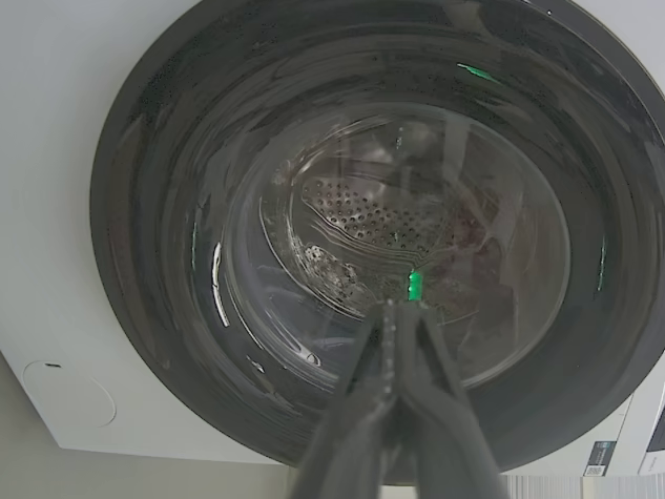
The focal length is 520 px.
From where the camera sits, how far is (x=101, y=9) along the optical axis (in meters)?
0.414

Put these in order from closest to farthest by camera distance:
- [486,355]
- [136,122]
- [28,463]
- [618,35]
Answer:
[618,35], [136,122], [486,355], [28,463]

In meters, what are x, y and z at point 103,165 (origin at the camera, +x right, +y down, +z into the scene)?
(-0.178, -0.065, 0.436)

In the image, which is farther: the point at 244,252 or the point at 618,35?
the point at 244,252

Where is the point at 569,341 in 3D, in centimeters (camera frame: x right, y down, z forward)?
(21.7, 8.5, 44.2)

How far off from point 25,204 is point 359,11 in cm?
36.7

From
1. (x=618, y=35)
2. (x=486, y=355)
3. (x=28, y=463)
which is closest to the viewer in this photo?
(x=618, y=35)

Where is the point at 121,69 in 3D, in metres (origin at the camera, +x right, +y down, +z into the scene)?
(-0.162, -0.139, 0.432)

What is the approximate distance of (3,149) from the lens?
0.496 meters

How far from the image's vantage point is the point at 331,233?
1.687 feet

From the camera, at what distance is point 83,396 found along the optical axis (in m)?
0.648

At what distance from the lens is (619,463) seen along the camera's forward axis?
0.559 metres

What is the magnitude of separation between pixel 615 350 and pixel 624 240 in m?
0.106

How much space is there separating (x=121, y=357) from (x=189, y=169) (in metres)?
0.276

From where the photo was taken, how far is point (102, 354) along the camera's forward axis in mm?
602

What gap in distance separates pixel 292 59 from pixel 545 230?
0.242 metres

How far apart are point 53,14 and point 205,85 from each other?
0.455 ft

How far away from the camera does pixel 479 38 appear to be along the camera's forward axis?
1.114ft

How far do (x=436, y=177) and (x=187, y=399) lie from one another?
1.087 ft

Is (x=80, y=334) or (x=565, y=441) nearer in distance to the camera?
(x=565, y=441)

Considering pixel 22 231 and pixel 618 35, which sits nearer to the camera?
pixel 618 35

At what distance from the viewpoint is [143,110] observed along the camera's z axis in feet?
1.336

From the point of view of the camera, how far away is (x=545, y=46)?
330mm
